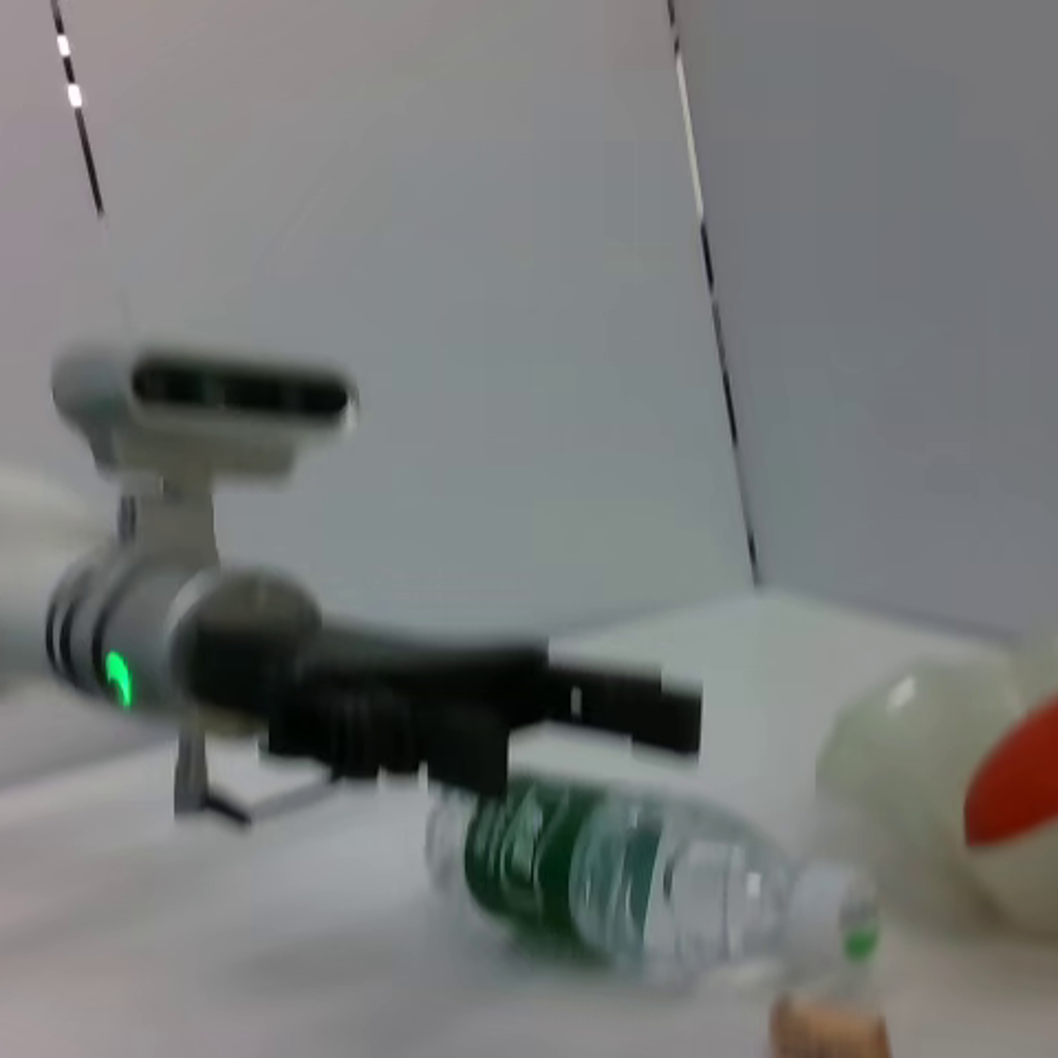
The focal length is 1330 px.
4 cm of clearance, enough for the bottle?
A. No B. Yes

A

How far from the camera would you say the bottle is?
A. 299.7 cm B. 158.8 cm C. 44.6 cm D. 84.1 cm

C

